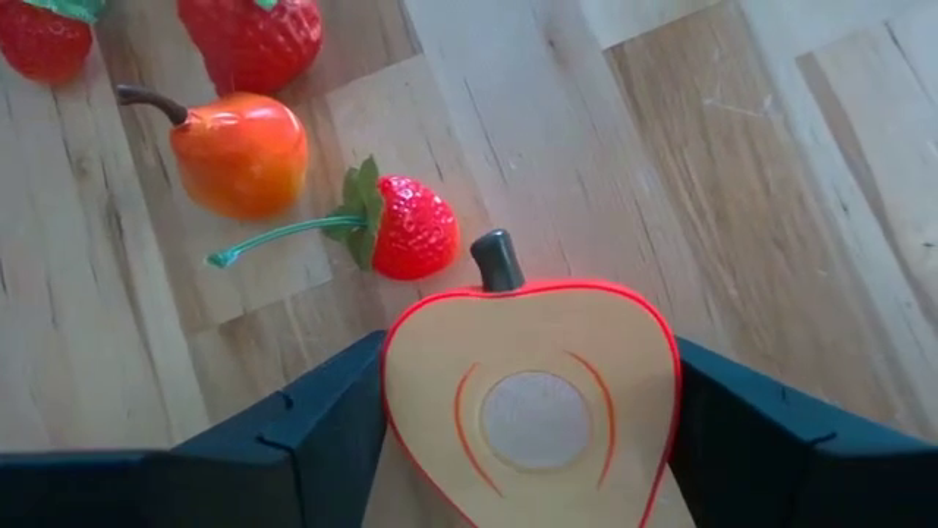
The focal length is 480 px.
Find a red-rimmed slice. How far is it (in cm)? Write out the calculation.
Pixel: (532, 371)
Opposite edges: (387, 404), (677, 404)
Span in the image = 677 - 387 = 290 px
Actual span ~ 5.3 cm
Distance from the camera = focal length * actual span / span in the image = 480 * 5.3 / 290 = 8.8 cm
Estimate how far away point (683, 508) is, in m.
0.11
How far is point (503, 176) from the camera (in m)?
0.12
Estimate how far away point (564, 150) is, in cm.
12.3
